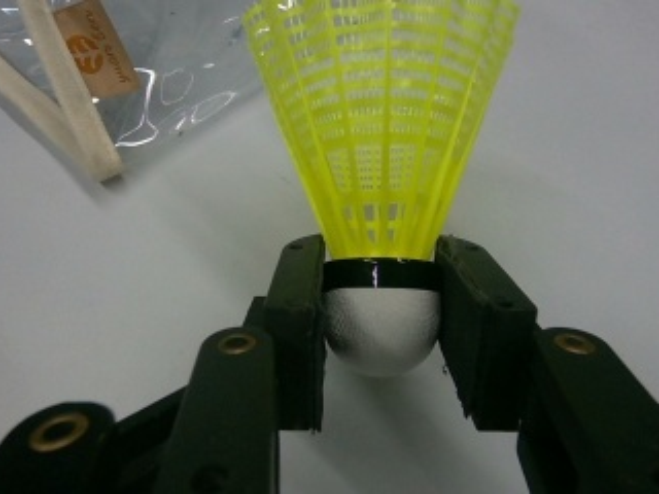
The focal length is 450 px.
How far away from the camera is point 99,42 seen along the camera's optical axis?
0.156 meters

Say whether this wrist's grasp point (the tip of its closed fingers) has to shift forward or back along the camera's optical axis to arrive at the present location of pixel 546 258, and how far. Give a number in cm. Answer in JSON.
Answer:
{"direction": "forward", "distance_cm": 3.0}

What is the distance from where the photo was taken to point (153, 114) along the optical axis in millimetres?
178

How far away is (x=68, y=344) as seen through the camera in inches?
5.25

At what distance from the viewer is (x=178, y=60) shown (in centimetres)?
19.3

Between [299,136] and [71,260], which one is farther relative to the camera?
[71,260]

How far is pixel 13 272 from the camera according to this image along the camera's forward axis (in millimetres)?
146

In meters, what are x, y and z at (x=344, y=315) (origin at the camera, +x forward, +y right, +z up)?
(0.078, 0.003, -0.012)

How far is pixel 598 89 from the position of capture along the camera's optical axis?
0.179 meters

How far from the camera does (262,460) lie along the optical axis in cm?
4.7

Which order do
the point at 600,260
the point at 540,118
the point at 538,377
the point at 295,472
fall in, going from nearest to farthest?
the point at 538,377 → the point at 295,472 → the point at 600,260 → the point at 540,118

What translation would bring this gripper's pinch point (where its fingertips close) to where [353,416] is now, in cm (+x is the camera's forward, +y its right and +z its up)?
(0.9, -0.6, -4.0)

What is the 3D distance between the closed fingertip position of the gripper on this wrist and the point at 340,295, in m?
0.035

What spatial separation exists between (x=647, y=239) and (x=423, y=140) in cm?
11.5

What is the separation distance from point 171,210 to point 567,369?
132mm

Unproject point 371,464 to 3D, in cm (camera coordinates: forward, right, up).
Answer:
(11.5, 1.1, -5.6)

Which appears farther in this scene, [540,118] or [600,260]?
[540,118]

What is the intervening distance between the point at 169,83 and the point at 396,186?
0.477 ft

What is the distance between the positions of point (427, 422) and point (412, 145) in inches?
3.11

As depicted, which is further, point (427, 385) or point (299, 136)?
point (427, 385)

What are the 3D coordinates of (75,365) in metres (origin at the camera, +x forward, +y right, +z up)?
(0.130, -0.073, -0.034)

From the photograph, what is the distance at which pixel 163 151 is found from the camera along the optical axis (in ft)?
0.554

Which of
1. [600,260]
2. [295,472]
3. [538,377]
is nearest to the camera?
[538,377]

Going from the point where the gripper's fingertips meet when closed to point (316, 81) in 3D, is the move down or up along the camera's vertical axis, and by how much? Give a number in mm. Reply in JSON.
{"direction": "up", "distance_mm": 35}

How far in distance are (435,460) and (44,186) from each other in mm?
158

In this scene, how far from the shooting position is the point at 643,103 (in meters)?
0.175

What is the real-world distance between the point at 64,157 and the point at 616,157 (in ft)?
0.675
